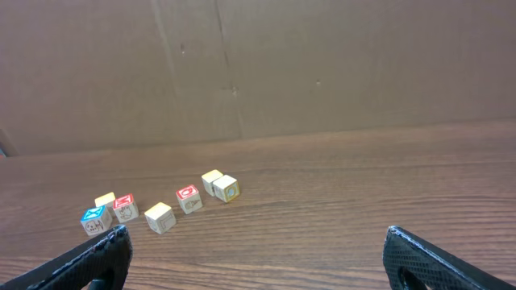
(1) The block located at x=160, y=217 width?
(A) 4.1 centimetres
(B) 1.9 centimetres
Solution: A
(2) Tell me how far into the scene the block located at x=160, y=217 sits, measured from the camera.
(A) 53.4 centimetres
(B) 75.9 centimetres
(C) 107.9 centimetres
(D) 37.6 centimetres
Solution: D
